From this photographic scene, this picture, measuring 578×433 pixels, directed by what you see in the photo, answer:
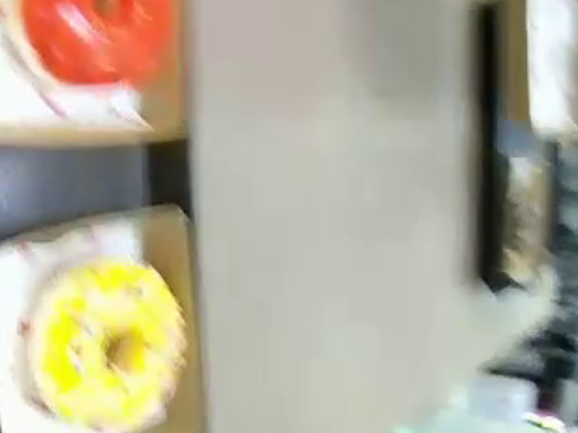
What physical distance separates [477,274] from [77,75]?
1.966 ft

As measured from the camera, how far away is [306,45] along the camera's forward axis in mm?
513

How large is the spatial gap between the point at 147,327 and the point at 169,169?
3.68 inches

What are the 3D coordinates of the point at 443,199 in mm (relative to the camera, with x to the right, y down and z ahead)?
(164, -20, 711)

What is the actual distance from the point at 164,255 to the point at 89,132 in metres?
0.085

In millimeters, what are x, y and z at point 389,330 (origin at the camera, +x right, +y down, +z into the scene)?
(96, 108, 639)

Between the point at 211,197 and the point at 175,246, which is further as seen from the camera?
the point at 211,197

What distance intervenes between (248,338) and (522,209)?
1.532ft

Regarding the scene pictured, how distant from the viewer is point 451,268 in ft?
2.437

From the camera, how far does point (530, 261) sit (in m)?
0.858

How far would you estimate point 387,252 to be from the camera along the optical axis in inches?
24.71

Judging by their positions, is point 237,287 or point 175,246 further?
point 237,287

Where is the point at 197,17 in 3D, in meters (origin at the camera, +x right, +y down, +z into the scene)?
(-0.058, -0.129, 0.426)

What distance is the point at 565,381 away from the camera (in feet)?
7.550

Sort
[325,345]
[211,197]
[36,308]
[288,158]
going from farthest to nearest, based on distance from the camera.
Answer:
[325,345] → [288,158] → [211,197] → [36,308]

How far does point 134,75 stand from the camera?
341 mm

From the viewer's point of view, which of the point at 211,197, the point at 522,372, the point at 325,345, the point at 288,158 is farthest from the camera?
the point at 522,372

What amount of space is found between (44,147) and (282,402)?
0.282 metres

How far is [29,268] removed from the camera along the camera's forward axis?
31.0cm

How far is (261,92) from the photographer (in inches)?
18.79

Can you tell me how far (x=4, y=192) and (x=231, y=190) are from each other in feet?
0.561

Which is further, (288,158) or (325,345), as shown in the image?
(325,345)

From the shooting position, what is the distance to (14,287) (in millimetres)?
302
